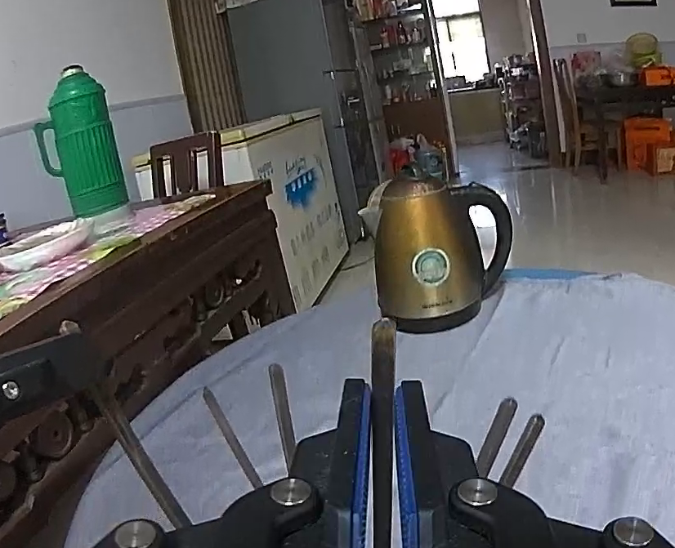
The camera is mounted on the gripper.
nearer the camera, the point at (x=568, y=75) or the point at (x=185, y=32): point at (x=185, y=32)
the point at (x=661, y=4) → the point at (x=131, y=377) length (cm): 505
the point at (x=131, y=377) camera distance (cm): 67
